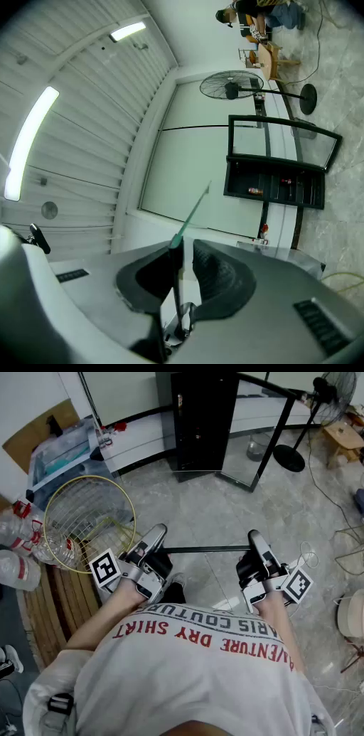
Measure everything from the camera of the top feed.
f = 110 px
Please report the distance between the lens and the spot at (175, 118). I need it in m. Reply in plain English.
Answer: Approximately 2.08 m.
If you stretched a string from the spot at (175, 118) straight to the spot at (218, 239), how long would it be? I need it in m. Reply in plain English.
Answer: approx 2.29 m
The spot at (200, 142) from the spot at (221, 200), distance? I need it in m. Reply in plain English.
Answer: ~1.00 m
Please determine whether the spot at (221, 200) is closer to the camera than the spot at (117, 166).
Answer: yep
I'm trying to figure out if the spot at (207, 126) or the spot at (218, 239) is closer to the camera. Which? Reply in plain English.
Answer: The spot at (218, 239) is closer to the camera.
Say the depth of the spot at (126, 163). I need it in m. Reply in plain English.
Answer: Somewhere near 1.95 m.
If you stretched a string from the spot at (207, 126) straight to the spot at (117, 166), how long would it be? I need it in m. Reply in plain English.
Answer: Estimated: 1.73 m.
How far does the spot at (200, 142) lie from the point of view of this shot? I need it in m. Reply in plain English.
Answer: Its depth is about 1.72 m.
